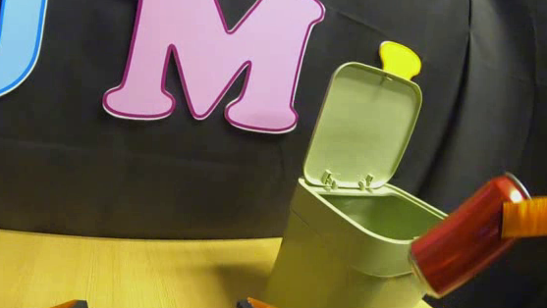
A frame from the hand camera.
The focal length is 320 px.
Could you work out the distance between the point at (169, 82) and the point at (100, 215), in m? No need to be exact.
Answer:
It comes to 0.30 metres.
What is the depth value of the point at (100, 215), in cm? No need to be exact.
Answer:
50 centimetres or so.
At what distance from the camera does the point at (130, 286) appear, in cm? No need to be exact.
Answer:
Estimated at 44 centimetres.
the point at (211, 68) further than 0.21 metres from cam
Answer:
Yes
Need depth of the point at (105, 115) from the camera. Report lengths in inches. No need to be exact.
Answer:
Maybe 17 inches.
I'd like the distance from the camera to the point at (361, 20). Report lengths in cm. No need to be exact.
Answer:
I'd say 61 centimetres.
